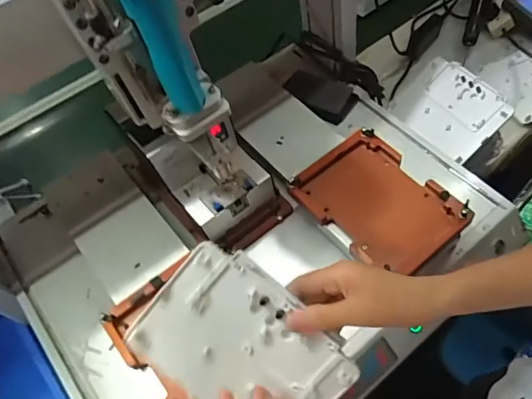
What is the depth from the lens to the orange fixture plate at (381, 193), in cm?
60.3
